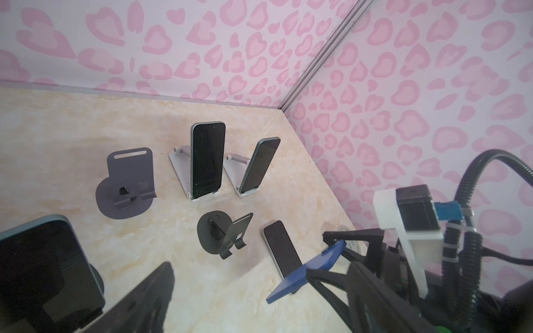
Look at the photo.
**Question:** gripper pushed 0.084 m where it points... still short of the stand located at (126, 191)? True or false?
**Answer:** True

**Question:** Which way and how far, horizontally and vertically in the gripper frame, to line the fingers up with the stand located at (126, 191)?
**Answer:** Left by 0.21 m, then down by 0.08 m

